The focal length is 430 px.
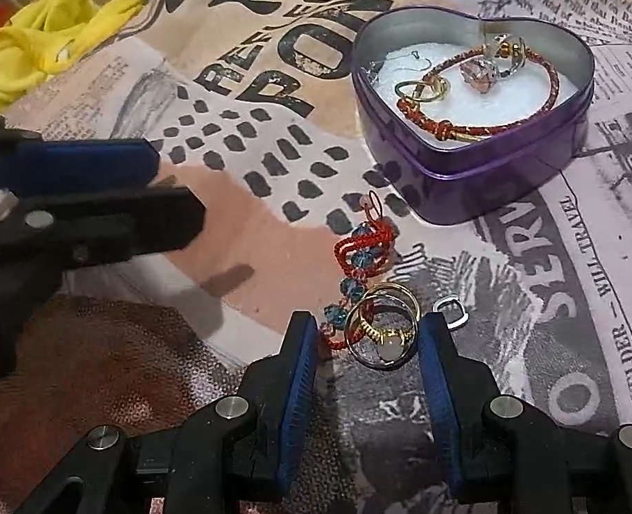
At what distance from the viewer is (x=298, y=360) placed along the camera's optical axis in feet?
0.32

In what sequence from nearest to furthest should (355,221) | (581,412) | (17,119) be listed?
1. (581,412)
2. (355,221)
3. (17,119)

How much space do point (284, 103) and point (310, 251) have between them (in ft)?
0.25

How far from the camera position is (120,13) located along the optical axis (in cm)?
48.1

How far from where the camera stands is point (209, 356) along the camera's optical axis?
5.27 inches

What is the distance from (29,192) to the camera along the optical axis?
0.12m

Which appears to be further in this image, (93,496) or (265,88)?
(265,88)

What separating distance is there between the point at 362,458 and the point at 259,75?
179mm

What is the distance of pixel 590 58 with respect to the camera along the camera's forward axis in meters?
0.13

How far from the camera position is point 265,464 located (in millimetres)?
71

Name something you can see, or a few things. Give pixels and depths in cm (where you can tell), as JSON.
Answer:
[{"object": "purple heart-shaped tin", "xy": [513, 164], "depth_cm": 12.7}, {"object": "small silver clasp", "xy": [451, 309]}, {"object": "red-and-gold bangle", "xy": [485, 121]}]

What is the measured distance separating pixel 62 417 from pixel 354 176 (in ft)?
0.46

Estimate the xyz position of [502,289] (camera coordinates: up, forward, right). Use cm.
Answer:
(-1.1, 12.5, 5.8)

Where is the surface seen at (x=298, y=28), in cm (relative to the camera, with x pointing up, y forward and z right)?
(11.8, 20.2, -1.1)

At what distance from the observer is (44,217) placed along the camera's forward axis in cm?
8.5

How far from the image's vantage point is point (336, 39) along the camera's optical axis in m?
0.20

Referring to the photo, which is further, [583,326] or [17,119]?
[17,119]

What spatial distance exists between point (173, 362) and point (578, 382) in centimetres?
12.4
